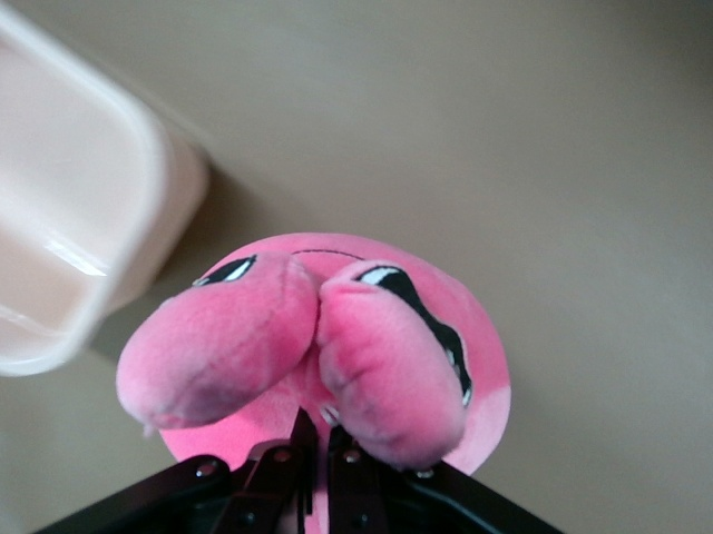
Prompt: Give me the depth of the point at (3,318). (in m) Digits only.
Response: 0.381

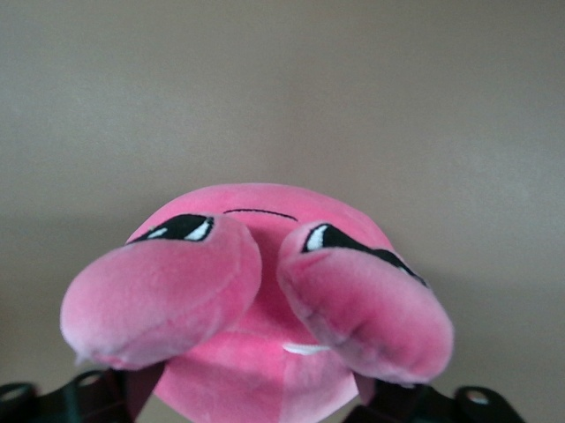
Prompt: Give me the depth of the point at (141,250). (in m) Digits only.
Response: 0.114

